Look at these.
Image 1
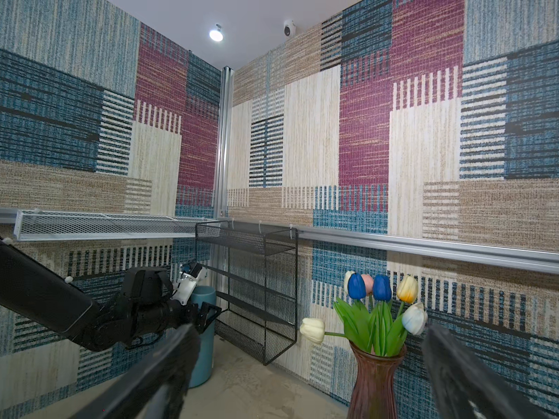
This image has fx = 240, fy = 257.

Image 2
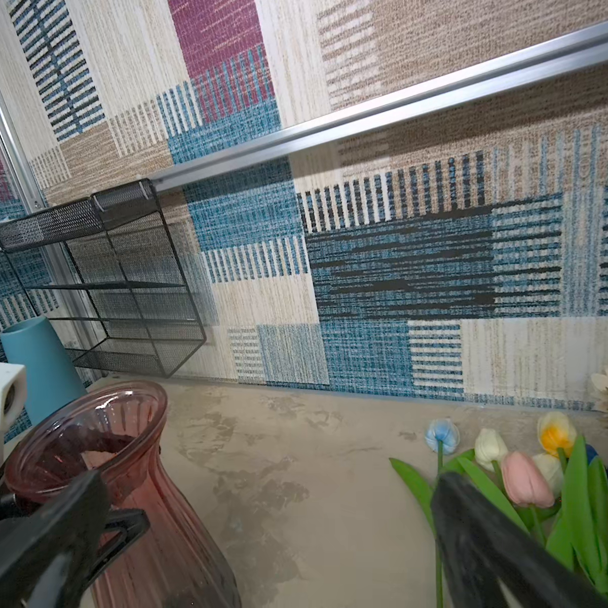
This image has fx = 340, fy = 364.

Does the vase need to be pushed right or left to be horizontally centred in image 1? left
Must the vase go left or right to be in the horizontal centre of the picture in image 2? right
